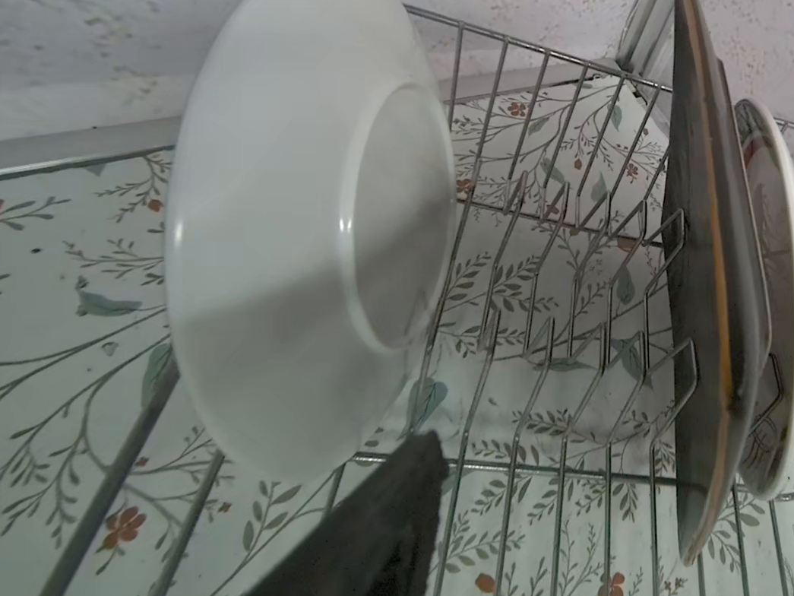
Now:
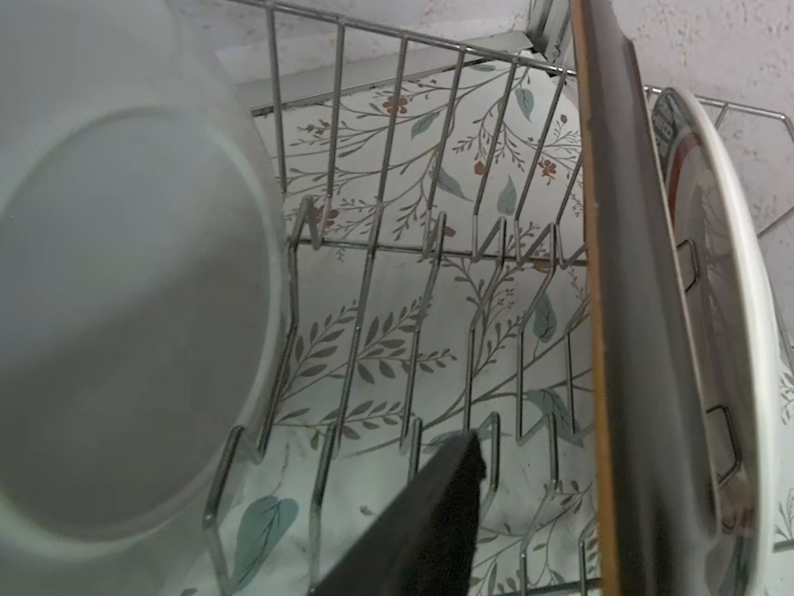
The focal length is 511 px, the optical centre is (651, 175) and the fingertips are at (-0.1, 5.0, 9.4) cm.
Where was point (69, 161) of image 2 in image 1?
[385, 110]
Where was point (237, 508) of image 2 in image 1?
[410, 381]
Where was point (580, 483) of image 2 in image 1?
[649, 414]
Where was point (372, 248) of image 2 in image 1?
[505, 212]
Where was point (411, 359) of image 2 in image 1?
[528, 299]
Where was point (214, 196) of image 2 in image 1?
[424, 156]
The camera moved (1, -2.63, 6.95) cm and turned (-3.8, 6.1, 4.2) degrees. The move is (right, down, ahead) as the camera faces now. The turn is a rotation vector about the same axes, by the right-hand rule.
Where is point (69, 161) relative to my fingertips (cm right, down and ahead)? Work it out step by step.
In image 1: (385, 110)
Lens distortion: small
Without the rotation = (385, 110) rotated by (3.8, -6.1, -4.2) degrees = (303, 93)
Shift in x = 303 − 69 = 234 px
Pixels from centre = 303 − 651 = -348 px
Depth = (focal length × move right − pixels from centre × move ahead) / shift = (511 × 1 − (-348) × 6.95) / 234 = (511 − (-2418.6)) / 234 = 2929.6 / 234 = 12.5 cm
Right of the camera = (x − centre x) × depth / focal length = (69 − 651) × 12.5 / 511 = -14.2 cm
Down from the camera = (y − centre y) × depth / focal length = (161 − 175) × 12.5 / 511 = -0.3 cm
From the fingertips = (right, down, depth) − fingertips = (-14.2, -0.3, 12.5) − (-0.1, 5.0, 9.4) = (-14.1, -5.3, 3.1) cm
Would the fingertips close on that exact spot? no
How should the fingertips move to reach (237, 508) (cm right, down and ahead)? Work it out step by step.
In image 1: (410, 381)
Lens distortion: small
Without the rotation = (410, 381) rotated by (3.8, -6.1, -4.2) degrees = (363, 372)
Shift in y = 372 − 508 = -136 px
Pixels from centre = 372 − 175 = 197 px
Depth = (focal length × move down − pixels from centre × move ahead) / shift = (511 × (-2.63) − 197 × 6.95) / (-136) = (-1343.93 − 1369.15) / (-136) = -2713.08 / (-136) = 19.9 cm
Right of the camera ≈ -16.2 cm
Down from the camera ≈ 12.2 cm
From the fingertips = (right, down, depth) − fingertips = (-16.2, 12.2, 19.9) − (-0.1, 5.0, 9.4) = (-16.1, 7.2, 10.5) cm
Would the fingertips close on that exact spot? no
